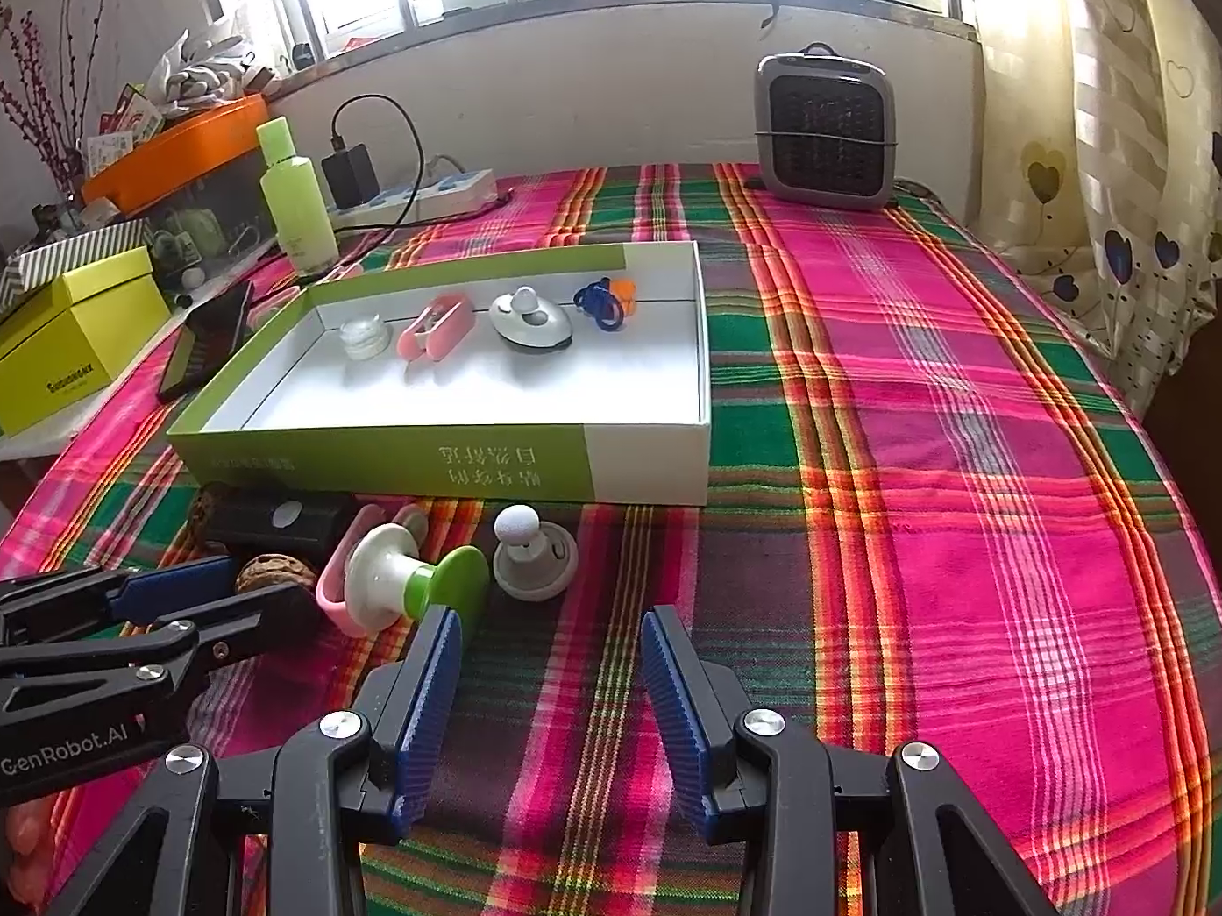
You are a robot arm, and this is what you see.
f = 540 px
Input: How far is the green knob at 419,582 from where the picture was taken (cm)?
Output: 14.3
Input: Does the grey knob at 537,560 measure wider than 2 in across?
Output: no
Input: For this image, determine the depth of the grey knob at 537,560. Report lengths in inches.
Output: 6.0
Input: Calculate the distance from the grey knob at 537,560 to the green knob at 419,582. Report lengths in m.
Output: 0.034
